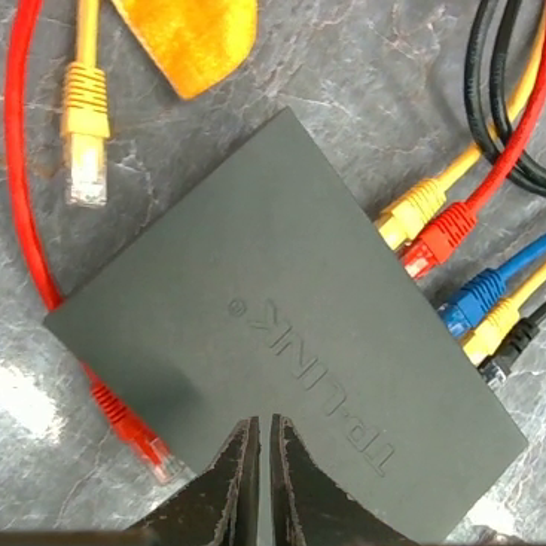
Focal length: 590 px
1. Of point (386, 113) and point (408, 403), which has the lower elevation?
Point (386, 113).
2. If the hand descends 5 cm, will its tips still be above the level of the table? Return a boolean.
True.
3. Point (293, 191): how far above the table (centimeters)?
Approx. 2.6 cm.
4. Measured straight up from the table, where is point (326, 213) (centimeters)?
Approx. 2.6 cm.
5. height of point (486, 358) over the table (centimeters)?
Approx. 1.6 cm.
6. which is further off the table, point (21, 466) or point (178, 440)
Point (178, 440).
